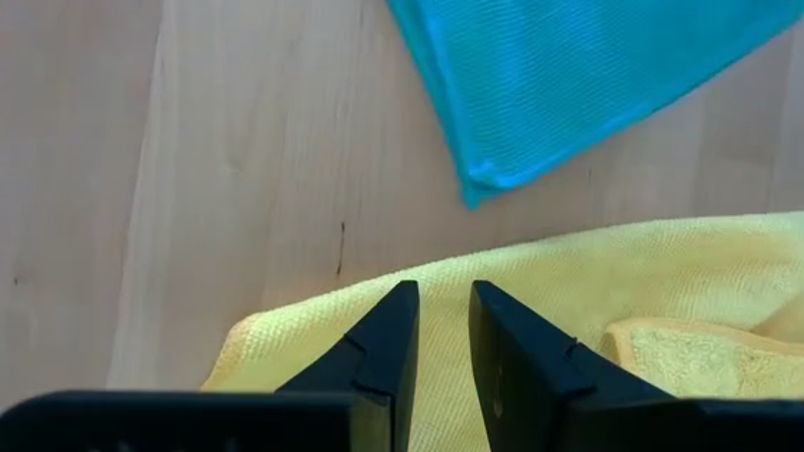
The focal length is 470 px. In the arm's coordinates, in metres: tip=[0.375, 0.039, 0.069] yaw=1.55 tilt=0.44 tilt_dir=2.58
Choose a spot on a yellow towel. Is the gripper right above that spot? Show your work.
Yellow towel: pixel (629, 292)
Spot straight below the gripper: (385, 276)
Offset right in the image ~ 0.104 m
Offset up in the image ~ -0.008 m
Image right, in the arm's axes = (cos(yaw), sin(yaw)) = (cos(1.55), sin(1.55)) = (0.021, 1.000)
Image up, in the arm's axes = (-sin(yaw), cos(yaw)) = (-1.000, 0.021)
Move = offset right * image right + offset up * image up = 0.104 * (0.021, 1.000) + (-0.008) * (-1.000, 0.021) = (0.010, 0.104) m
Goal = tip + move = (0.375, 0.039) + (0.010, 0.104) = (0.385, 0.143) m
Distance to move = sqrt(0.010**2 + 0.104**2) = 0.104 m
Lined up (within 0.02 m)? 0.104 >= 0.02, so no
